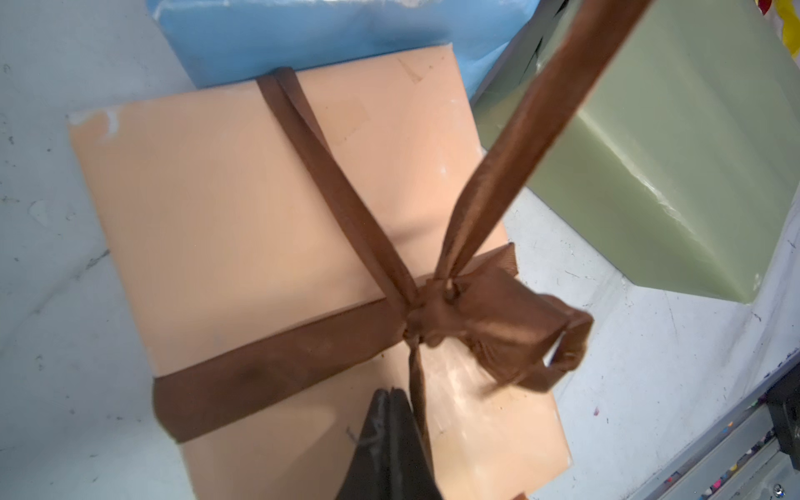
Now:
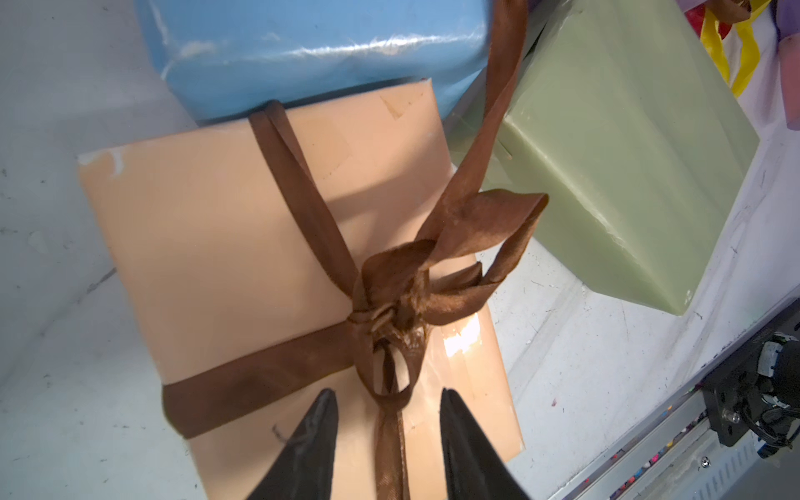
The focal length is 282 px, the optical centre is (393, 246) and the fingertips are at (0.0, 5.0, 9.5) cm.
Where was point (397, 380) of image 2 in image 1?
[424, 375]
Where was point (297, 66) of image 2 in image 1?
[307, 14]
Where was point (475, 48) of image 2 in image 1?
[503, 6]
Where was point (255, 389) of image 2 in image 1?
[259, 384]
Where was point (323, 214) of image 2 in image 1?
[339, 180]
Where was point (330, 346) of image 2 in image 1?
[348, 332]
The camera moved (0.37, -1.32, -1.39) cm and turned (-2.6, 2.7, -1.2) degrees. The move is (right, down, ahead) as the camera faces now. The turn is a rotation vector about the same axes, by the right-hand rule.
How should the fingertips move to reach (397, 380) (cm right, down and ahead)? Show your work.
Same point in image 1: (424, 375)
Lens distortion: small
Without the rotation = (424, 375) rotated by (2.6, -2.7, 1.2) degrees = (408, 360)
Parallax in y = 360 - 380 = -20 px
Pixels from centre = 360 - 246 = 114 px
Depth = (focal length · move down - pixels from centre · move ahead) / parallax = (282 · (-1.32) - 114 · (-1.39)) / (-20) = (-372.24 - (-158.46)) / (-20) = -213.78 / (-20) = 10.7 cm
Right of the camera ≈ 0.2 cm
Down from the camera ≈ 4.8 cm
Offset = (right, down, depth) - fingertips = (0.2, 4.8, 10.7) - (0.0, 5.0, 9.5) = (0.2, -0.2, 1.2) cm
Would closing now pinch that exact spot? maybe
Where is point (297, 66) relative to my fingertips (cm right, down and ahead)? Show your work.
Same point in image 1: (307, 14)
Lens distortion: small
Without the rotation = (307, 14) rotated by (2.6, -2.7, 1.2) degrees = (294, -14)
Parallax in y = -14 - 66 = -80 px
Pixels from centre = -14 - 246 = -260 px
Depth = (focal length · move down - pixels from centre · move ahead) / parallax = (282 · (-1.32) - (-260) · (-1.39)) / (-80) = (-372.24 - 361.4) / (-80) = -733.64 / (-80) = 9.2 cm
Right of the camera ≈ -3.1 cm
Down from the camera ≈ -5.5 cm
Offset = (right, down, depth) - fingertips = (-3.1, -5.5, 9.2) - (0.0, 5.0, 9.5) = (-3.1, -10.5, -0.3) cm
Would closing now pinch that exact spot? no
